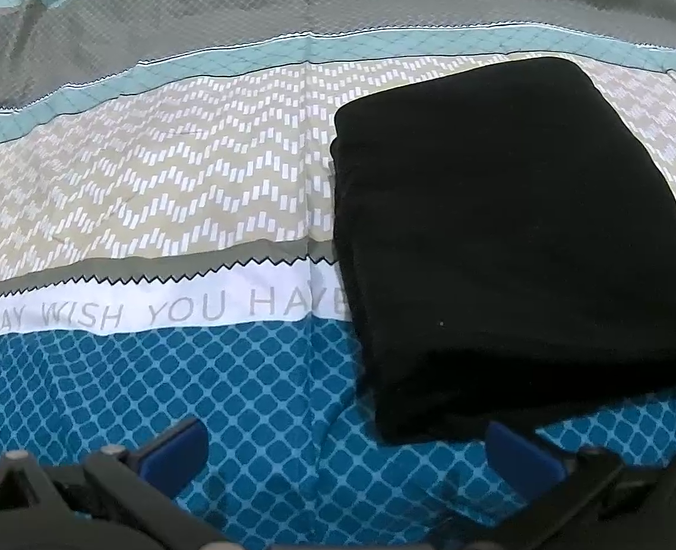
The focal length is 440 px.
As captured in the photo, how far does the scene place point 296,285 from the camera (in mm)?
265

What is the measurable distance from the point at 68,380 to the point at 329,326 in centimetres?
16.1

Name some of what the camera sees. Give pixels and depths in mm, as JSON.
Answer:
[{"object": "black pants", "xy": [513, 242], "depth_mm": 193}, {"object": "patterned bedspread", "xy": [163, 195], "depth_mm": 332}]

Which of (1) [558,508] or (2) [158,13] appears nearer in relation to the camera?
(1) [558,508]

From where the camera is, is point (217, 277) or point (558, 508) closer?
point (558, 508)

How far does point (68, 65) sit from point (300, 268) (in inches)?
23.71

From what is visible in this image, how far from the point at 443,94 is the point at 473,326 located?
164mm

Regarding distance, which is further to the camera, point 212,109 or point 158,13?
point 158,13

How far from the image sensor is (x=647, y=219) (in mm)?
186

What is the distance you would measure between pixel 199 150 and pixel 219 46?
0.840ft

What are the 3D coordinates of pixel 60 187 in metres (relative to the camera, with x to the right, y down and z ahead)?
(-0.265, -0.090, 0.360)

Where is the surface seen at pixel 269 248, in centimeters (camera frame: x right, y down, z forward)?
(-4.4, -1.8, 28.5)

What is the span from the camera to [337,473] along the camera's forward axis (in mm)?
191

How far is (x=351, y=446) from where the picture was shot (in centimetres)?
19.8

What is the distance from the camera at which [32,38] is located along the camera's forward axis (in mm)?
552

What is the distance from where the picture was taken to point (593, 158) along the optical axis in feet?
0.688

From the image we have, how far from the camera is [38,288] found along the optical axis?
0.280 metres

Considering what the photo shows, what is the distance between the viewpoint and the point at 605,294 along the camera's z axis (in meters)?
0.171
